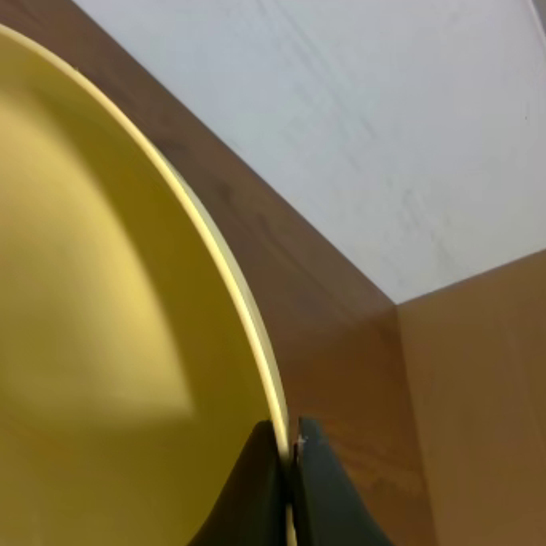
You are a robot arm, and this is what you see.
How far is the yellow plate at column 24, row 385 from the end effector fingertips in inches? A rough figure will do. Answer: 3 in
